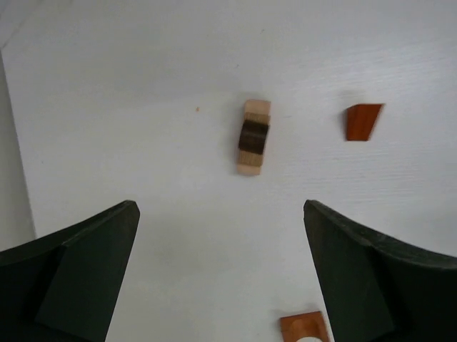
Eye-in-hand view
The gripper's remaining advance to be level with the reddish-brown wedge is 7.4 inches.
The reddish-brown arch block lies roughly 12.7 inches from the fingertips.
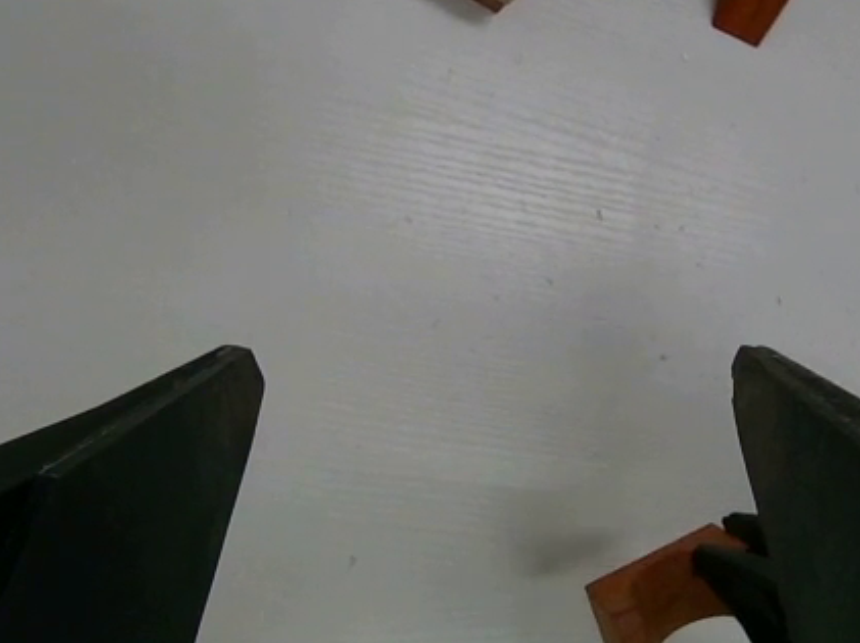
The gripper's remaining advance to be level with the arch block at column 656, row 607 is 0.3 inches.
